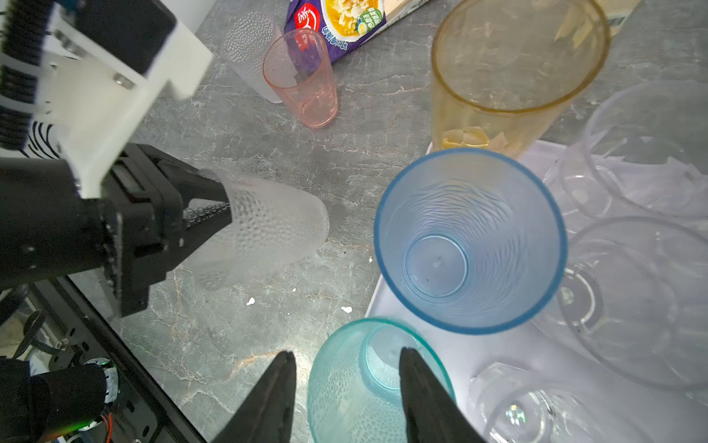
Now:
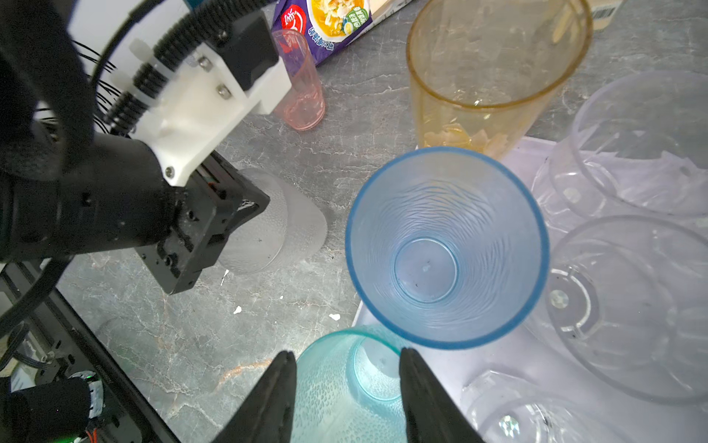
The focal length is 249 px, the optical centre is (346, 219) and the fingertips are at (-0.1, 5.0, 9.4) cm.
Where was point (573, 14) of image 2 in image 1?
[590, 23]
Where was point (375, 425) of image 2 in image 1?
[388, 412]
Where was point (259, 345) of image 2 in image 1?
[272, 335]
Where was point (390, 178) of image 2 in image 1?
[413, 177]
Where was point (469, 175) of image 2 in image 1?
[489, 175]
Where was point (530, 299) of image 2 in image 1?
[547, 293]
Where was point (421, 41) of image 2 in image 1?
[444, 45]
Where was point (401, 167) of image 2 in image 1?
[424, 167]
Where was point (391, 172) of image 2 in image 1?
[415, 171]
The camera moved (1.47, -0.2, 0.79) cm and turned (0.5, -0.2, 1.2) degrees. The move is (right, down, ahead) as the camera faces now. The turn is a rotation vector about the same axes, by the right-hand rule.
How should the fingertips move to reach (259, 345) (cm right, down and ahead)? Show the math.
Same point in image 1: (272, 335)
Lens distortion: small
Corrected for the turn = (272, 335) rotated by (-0.5, 0.2, -1.2) degrees = (275, 339)
Parallax in x = 275 − 259 = 16 px
Pixels from centre = 275 − 346 = -71 px
Depth = (focal length × move right − pixels from centre × move ahead) / parallax = (249 × 1.47 − (-71) × 0.79) / 16 = (366.03 − (-56.09)) / 16 = 422.12 / 16 = 26.4 cm
Right of the camera ≈ -9.2 cm
Down from the camera ≈ 12.5 cm
From the fingertips = (right, down, depth) − fingertips = (-9.2, 12.5, 26.4) − (-0.1, 5.0, 9.4) = (-9.1, 7.5, 17.0) cm
Between the fingers? no
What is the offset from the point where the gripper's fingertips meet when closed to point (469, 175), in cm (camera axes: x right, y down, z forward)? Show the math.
Same point in image 1: (489, 175)
Lens distortion: small
Corrected for the turn = (489, 175) rotated by (-0.5, 0.2, -1.2) degrees = (489, 174)
Parallax in x = 489 − 469 = 20 px
Pixels from centre = 489 − 346 = 143 px
Depth = (focal length × move right − pixels from centre × move ahead) / parallax = (249 × 1.47 − 143 × 0.79) / 20 = (366.03 − 112.97) / 20 = 253.06 / 20 = 12.7 cm
Right of the camera = (x − centre x) × depth / focal length = (469 − 346) × 12.7 / 249 = 6.3 cm
Down from the camera = (y − centre y) × depth / focal length = (175 − 219) × 12.7 / 249 = -2.2 cm
From the fingertips = (right, down, depth) − fingertips = (6.3, -2.2, 12.7) − (-0.1, 5.0, 9.4) = (6.4, -7.2, 3.3) cm
Between the fingers? no
